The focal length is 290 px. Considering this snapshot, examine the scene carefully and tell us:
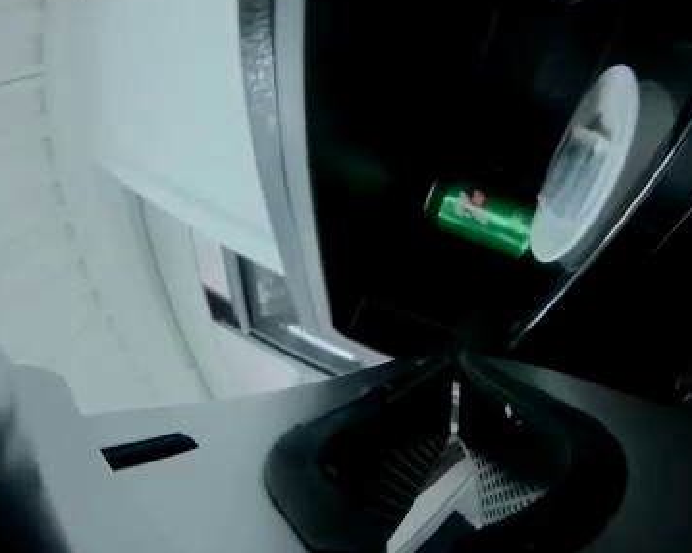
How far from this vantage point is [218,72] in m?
0.575

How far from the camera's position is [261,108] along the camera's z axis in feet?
0.356

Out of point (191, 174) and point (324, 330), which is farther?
point (191, 174)

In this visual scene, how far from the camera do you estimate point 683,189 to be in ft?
0.590

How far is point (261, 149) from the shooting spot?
12.7 centimetres

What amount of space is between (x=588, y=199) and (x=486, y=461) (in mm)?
146

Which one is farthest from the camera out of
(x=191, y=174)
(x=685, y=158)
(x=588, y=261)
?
(x=191, y=174)

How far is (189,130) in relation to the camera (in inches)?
28.50

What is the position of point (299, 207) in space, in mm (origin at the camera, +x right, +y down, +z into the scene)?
(-23, -32, 142)

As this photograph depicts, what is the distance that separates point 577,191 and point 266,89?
6.82 inches

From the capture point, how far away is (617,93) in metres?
0.095

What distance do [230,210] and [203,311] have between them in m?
1.154

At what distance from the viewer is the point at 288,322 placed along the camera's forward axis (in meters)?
1.566

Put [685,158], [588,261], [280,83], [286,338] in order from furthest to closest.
[286,338]
[685,158]
[588,261]
[280,83]

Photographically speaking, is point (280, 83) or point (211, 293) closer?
point (280, 83)

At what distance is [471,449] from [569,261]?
124 mm

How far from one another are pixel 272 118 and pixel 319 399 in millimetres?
100

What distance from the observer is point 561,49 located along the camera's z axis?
0.176 meters

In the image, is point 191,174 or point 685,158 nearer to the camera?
point 685,158

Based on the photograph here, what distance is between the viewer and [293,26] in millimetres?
75

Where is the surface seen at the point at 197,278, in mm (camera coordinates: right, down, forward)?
(-782, 28, 1596)

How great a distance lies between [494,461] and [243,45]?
0.558 ft

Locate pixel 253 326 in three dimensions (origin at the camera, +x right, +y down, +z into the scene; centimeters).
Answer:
(-51.7, 28.1, 172.8)
